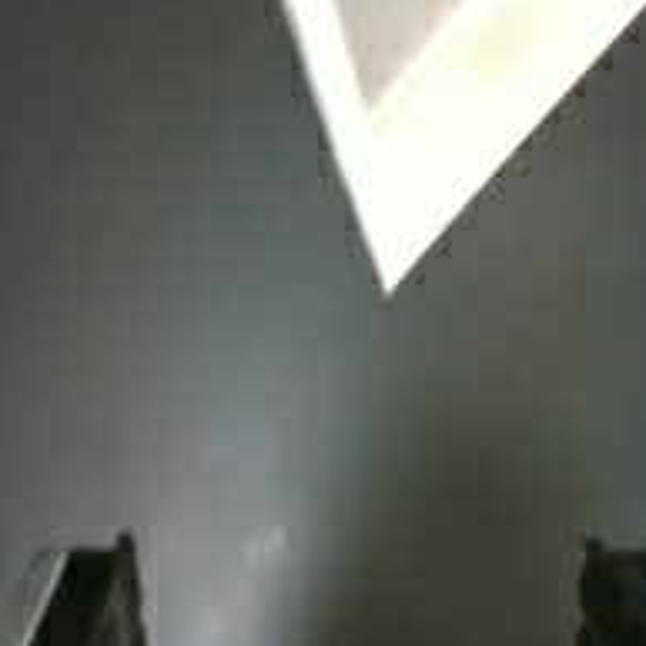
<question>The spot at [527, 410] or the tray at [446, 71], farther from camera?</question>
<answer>spot at [527, 410]</answer>
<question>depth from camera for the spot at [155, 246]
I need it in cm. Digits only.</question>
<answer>14.3</answer>
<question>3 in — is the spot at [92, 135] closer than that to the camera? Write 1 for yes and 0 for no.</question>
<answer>0</answer>
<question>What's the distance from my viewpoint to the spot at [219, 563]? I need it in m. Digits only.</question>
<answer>0.174</answer>
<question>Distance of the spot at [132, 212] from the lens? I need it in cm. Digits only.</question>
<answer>14.0</answer>
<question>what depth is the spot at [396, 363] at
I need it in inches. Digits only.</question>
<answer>6.6</answer>
